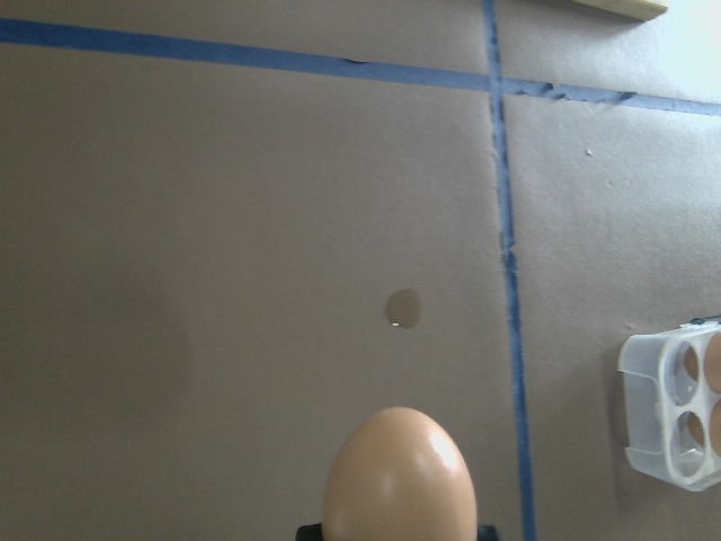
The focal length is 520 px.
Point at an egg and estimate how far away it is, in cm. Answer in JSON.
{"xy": [399, 485], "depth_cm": 14.1}
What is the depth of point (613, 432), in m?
0.356
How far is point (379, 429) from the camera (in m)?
0.155
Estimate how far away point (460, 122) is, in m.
0.311
